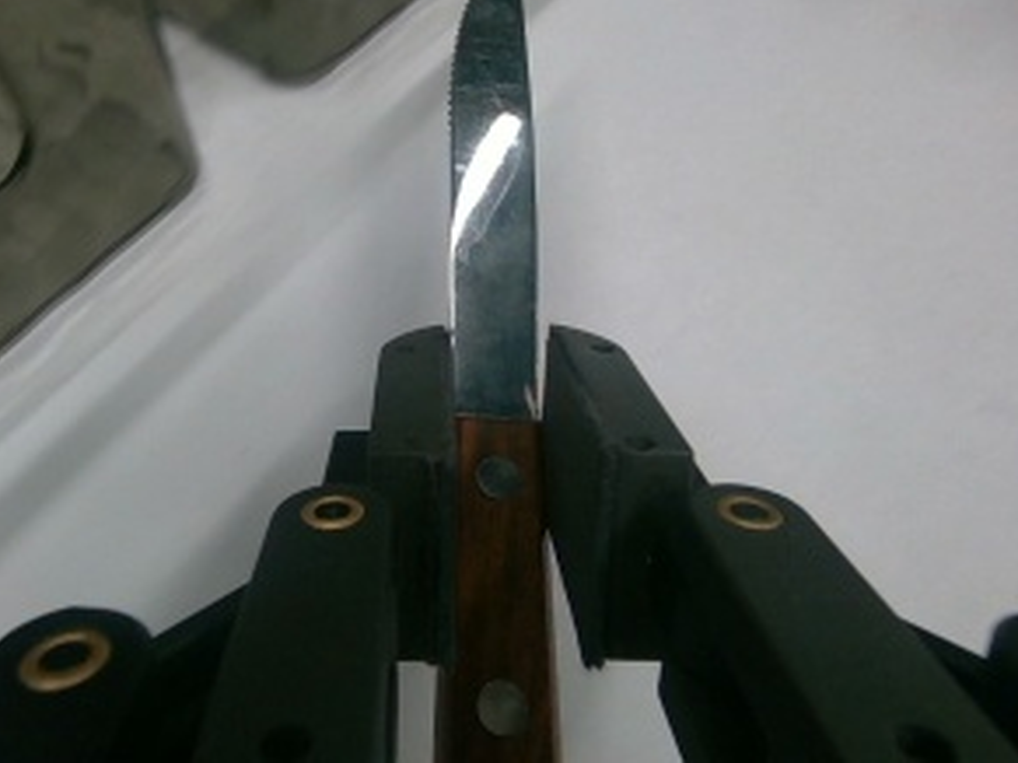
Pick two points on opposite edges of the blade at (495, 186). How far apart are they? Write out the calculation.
Real span ≈ 1.2 cm
Opposite edges: (453, 188), (534, 186)
Apparent span = √((534 - 453)² + (188 - 186)²) = 81 px
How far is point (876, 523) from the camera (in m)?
0.14
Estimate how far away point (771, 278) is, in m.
0.16
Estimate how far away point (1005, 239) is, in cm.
17.1
